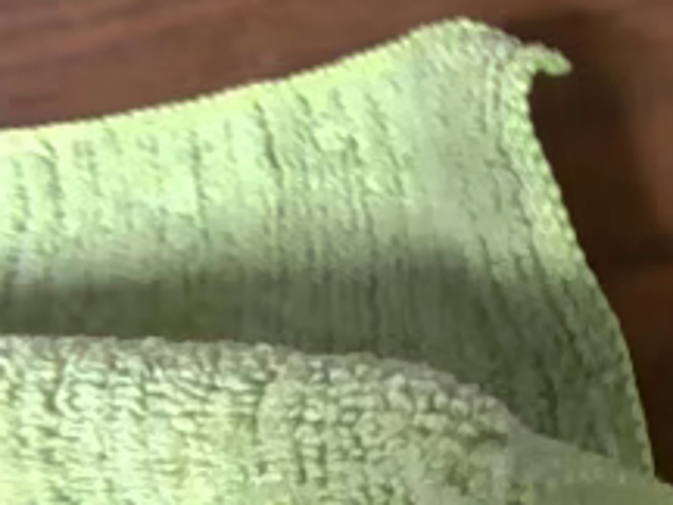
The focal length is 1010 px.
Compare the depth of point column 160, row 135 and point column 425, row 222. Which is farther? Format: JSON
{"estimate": "point column 160, row 135"}
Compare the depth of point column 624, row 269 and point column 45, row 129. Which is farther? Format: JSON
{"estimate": "point column 45, row 129"}
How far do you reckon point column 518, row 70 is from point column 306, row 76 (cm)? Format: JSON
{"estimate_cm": 3.8}
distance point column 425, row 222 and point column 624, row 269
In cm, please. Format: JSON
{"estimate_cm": 3.1}
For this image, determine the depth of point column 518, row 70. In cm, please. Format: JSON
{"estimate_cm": 15.1}
